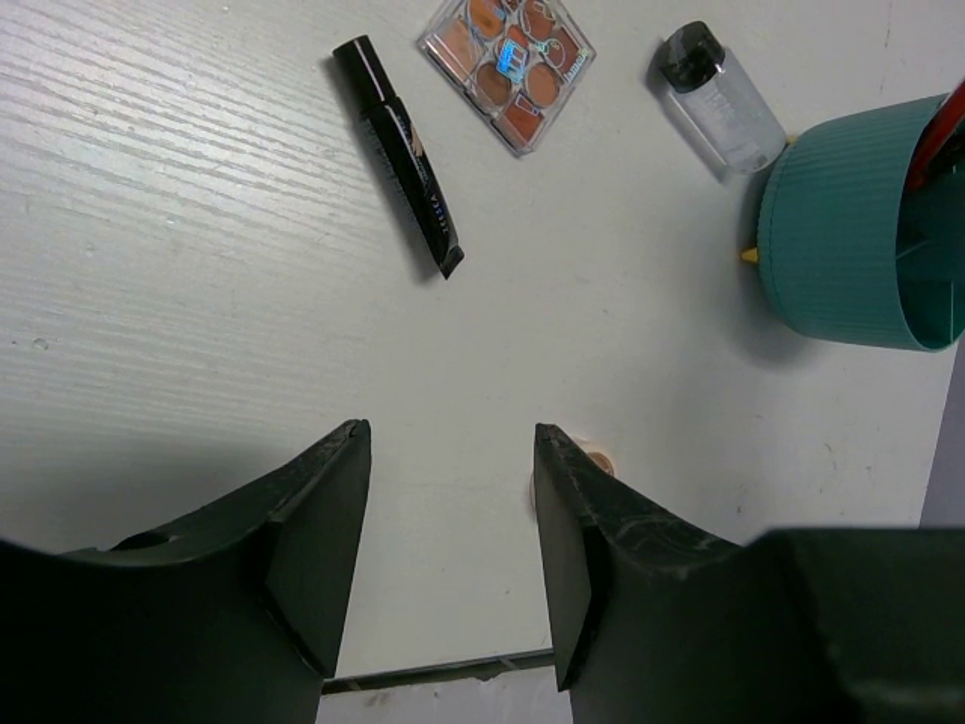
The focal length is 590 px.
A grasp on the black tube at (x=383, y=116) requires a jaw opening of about 16 mm.
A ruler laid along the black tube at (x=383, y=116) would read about 96 mm.
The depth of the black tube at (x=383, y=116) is 230 mm.
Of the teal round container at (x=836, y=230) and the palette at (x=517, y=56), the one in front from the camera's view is the palette.
